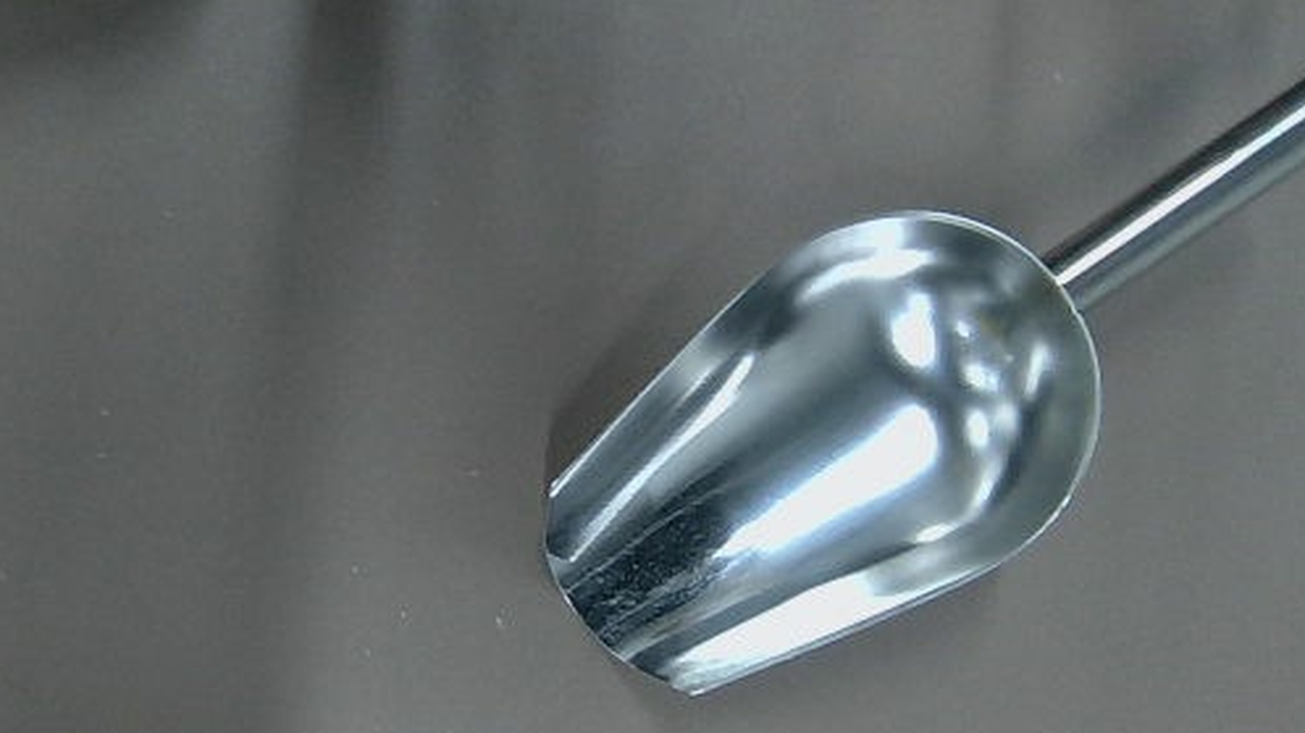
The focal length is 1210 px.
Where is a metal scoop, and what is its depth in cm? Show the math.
Position in the image: (833, 455)
Endpoints: (885, 216), (1029, 543)
Size in pixels = sqrt((1029 - 885)**2 + (543 - 216)**2) = 357 px
True size ~ 9.4 cm
Distance from the camera = focal length * true size / size in pixels = 1210 * 9.4 / 357 = 31.9 cm
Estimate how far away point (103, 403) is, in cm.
34.3
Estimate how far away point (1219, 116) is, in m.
0.355
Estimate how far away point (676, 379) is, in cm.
32.5
